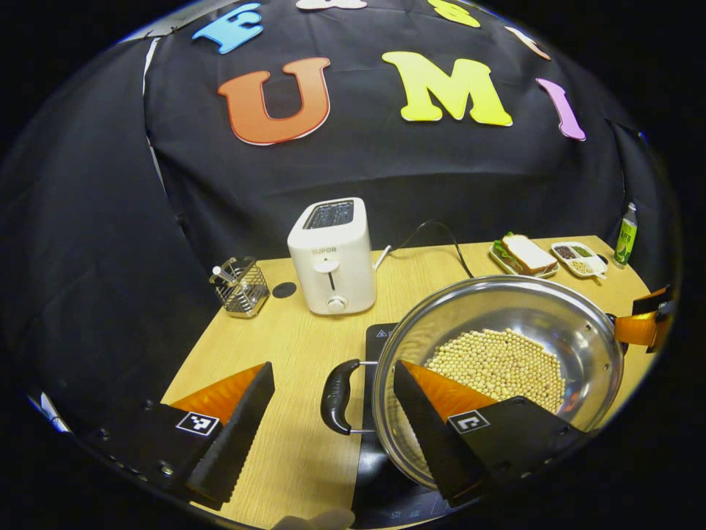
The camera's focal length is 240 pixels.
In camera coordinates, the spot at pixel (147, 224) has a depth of forty-three centimetres.
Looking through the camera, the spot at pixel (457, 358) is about twenty-two centimetres away.
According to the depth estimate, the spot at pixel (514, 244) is forty-four centimetres from the camera.
